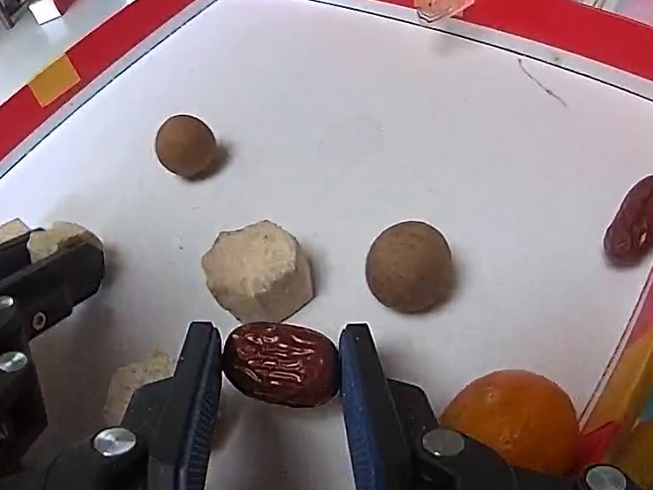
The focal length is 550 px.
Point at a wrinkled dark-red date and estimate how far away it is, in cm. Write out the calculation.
Pixel: (282, 364)
Opposite edges: (276, 404), (288, 325)
Size in the image = √((288 − 276)² + (404 − 325)²) = 80 px
Physical size ≈ 1.8 cm
Distance from the camera = focal length × physical size ÷ size in the image = 550 × 1.8 ÷ 80 = 12.4 cm
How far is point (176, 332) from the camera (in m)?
0.156
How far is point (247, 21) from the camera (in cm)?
26.8
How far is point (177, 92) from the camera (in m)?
0.243
